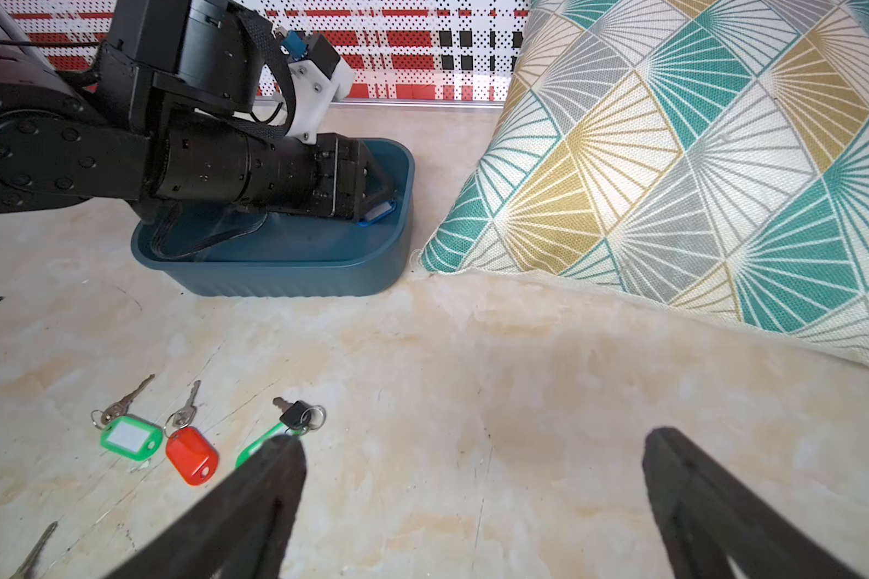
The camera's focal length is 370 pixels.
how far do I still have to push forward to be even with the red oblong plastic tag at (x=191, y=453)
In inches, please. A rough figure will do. Roughly 5 inches.
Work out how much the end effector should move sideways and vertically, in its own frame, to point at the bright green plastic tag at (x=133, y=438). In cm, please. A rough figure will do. Move the gripper 26 centimeters to the left and 16 centimeters down.
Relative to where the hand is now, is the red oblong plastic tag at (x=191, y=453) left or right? Looks like left.
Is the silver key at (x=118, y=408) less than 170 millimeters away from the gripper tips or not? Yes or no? No
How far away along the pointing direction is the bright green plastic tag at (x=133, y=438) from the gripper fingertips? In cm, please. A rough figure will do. That'd be 13 centimeters.
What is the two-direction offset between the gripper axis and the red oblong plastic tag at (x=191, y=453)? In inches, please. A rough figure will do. The in-plane displacement from the gripper axis to the red oblong plastic tag at (x=191, y=453) amounts to 8 inches to the left and 6 inches down.
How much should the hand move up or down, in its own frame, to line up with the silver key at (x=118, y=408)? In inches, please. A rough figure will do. The up/down move of the end effector in its own frame that lines it up with the silver key at (x=118, y=408) is 6 inches down.
